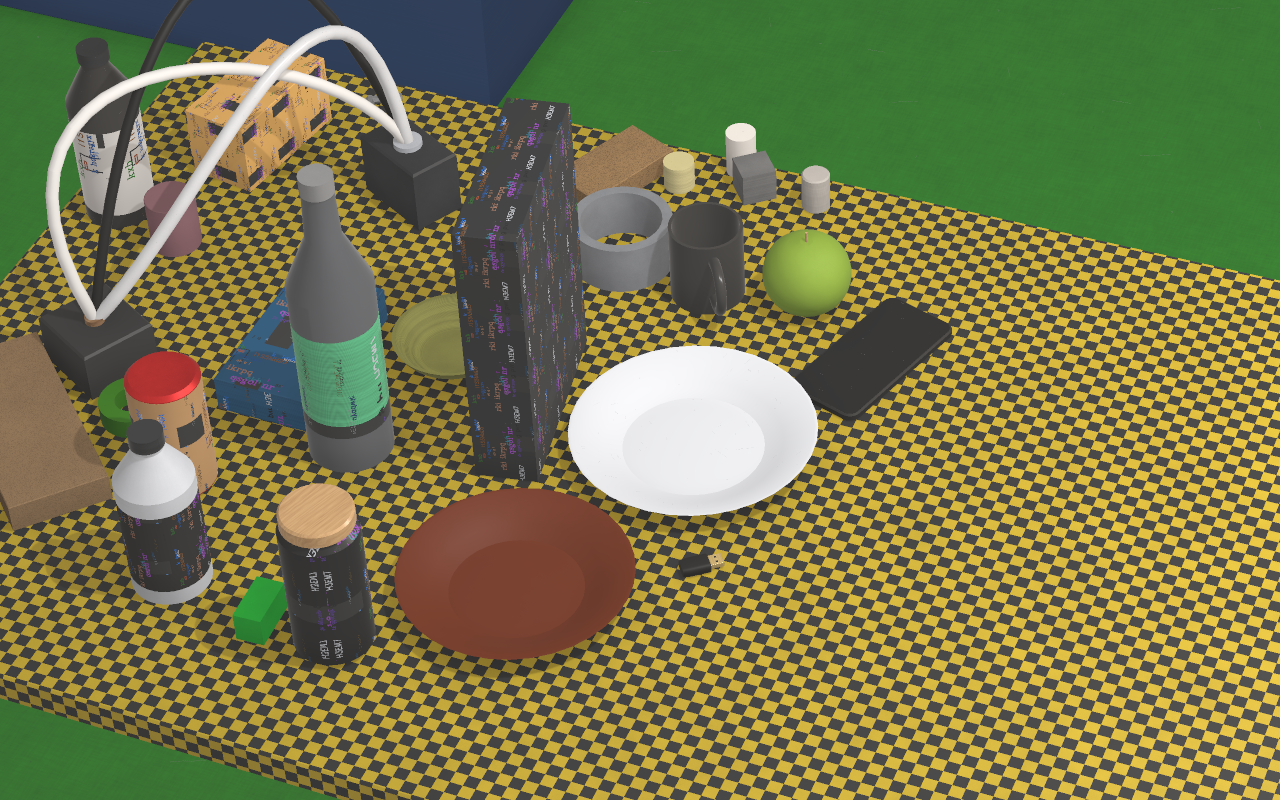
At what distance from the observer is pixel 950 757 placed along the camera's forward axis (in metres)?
2.673

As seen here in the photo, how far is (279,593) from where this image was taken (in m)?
2.805

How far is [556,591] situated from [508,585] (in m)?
0.041

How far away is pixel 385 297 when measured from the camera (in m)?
3.120

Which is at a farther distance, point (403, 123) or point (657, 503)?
point (403, 123)

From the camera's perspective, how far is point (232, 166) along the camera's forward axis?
323.5 centimetres

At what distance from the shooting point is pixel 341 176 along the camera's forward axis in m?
3.256

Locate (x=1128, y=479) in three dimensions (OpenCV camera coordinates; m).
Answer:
(0.419, 0.068, 2.898)

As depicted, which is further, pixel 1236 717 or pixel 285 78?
pixel 285 78

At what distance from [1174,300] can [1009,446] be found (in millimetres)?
249

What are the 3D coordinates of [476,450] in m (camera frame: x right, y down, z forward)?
(-0.141, 0.044, 2.917)

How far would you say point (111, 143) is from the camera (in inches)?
123.86

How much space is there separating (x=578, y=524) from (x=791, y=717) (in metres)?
0.276

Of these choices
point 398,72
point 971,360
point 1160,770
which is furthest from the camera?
point 398,72

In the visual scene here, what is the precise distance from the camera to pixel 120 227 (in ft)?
10.540

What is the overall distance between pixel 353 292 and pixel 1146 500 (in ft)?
2.284

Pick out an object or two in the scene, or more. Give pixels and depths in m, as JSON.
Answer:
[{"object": "cylinder", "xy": [679, 172], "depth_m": 3.196}, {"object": "box", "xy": [520, 288], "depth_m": 2.779}]

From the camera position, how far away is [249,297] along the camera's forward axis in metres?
3.128
